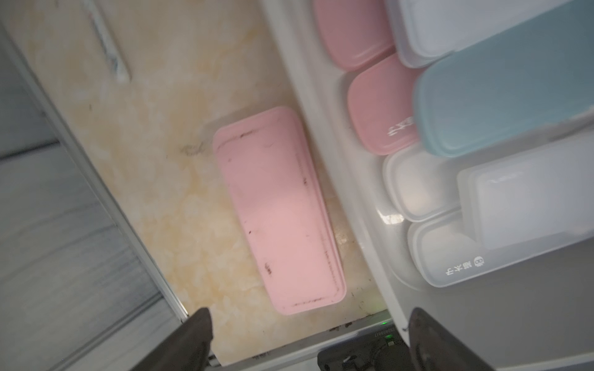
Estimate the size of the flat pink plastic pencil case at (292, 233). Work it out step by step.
Physical span: about 20.0 cm
Opposite edges: (250, 116), (319, 307)
Span in the image = sqrt((319 - 250)^2 + (307 - 116)^2) = 203 px
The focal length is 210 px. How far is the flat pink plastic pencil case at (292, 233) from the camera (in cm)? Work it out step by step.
Depth = focal length * physical span / span in the image = 210 * 20.0 / 203 = 20.7 cm
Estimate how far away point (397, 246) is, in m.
0.240
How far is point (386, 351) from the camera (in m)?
0.249
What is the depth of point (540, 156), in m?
0.178
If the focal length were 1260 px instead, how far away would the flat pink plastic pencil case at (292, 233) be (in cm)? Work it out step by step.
Depth = focal length * physical span / span in the image = 1260 * 20.0 / 203 = 124.1 cm
